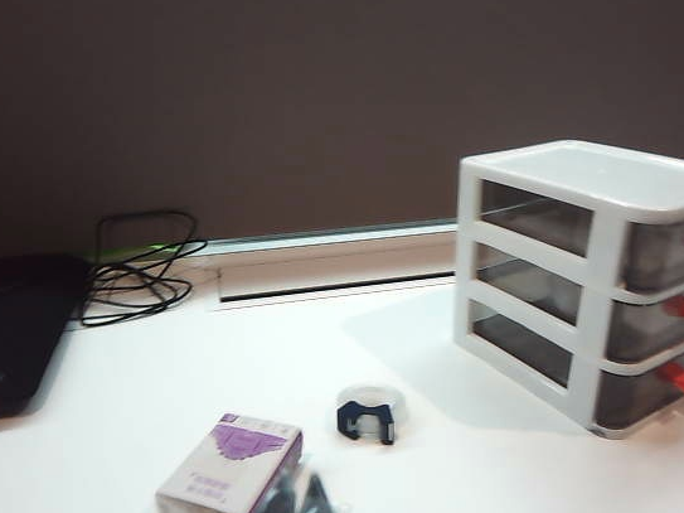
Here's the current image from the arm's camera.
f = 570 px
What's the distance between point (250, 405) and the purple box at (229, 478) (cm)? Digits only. 10.8
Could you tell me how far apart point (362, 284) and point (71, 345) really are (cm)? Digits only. 28.0
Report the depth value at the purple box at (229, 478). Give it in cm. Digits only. 30.9
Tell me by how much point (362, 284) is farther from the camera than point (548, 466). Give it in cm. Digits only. 25.5
